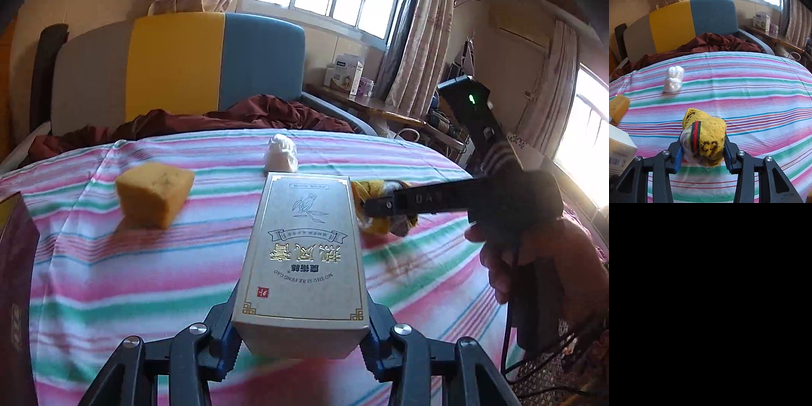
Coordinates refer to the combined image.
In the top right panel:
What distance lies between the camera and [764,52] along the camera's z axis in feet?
1.353

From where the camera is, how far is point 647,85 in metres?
0.235

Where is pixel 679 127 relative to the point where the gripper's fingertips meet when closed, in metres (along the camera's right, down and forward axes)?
(-0.045, -0.003, 0.030)

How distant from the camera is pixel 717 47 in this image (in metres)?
0.453

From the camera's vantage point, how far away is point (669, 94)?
0.674ft

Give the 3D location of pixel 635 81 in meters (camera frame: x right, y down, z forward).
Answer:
(-0.259, -0.076, 0.256)

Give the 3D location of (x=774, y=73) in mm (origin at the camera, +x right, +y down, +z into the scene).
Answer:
(201, -92, 245)

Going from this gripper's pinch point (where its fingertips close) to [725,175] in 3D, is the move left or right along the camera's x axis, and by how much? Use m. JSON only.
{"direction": "right", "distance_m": 0.033}

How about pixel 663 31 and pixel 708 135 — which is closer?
pixel 708 135

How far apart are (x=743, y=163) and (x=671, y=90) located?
0.194 m

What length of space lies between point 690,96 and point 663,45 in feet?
2.595

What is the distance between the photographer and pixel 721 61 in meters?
0.282

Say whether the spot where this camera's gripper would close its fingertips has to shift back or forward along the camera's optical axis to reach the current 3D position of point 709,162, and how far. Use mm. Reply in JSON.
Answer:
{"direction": "back", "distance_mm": 34}

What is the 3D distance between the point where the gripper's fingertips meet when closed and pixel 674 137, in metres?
0.054

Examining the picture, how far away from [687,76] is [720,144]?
20.3 centimetres

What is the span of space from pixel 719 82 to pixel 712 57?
12.8 cm

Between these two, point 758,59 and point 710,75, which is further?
point 758,59

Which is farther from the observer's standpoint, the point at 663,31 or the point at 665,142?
the point at 663,31

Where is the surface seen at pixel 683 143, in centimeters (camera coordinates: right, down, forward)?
(-2.6, 4.1, 8.6)

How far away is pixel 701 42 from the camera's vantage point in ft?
1.374

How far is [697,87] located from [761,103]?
14.3cm

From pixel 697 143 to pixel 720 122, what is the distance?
0.035m

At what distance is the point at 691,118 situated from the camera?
118 millimetres

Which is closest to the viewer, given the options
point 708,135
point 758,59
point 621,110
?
point 708,135

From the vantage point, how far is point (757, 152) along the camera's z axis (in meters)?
0.121

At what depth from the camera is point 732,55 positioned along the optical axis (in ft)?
1.004

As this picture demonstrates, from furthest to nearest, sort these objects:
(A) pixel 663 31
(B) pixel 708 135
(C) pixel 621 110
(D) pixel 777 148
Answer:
(A) pixel 663 31
(C) pixel 621 110
(D) pixel 777 148
(B) pixel 708 135
